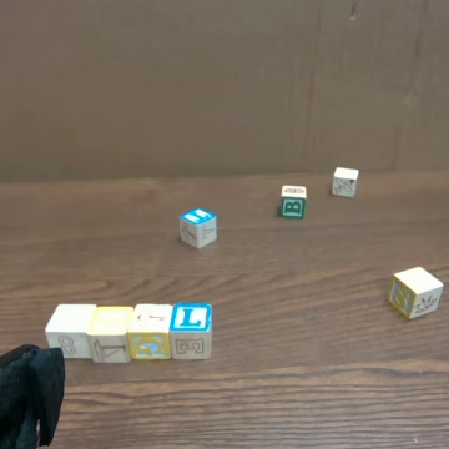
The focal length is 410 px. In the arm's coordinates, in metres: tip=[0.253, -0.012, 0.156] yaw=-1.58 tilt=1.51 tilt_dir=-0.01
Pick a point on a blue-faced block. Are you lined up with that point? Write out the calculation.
Blue-faced block: at (190, 322)
Spot straight below the gripper: below the image
Gap right in the image: about -0.036 m
Gap up in the image: about 0.161 m
Image right, in the arm's axes = (cos(yaw), sin(yaw)) = (cos(-1.58), sin(-1.58)) = (-0.009, -1.000)
Image up, in the arm's axes = (-sin(yaw), cos(yaw)) = (1.000, -0.009)
Move = gap right * image right + gap up * image up = -0.036 * (-0.009, -1.000) + 0.161 * (1.000, -0.009) = (0.161, 0.035) m
New position = tip + move = (0.253, -0.012) + (0.161, 0.035) = (0.414, 0.023) m
Distance to move = sqrt(0.161^2 + 0.035^2) = 0.165 m
Lined up (within 0.02 m)? 0.165 >= 0.02, so no
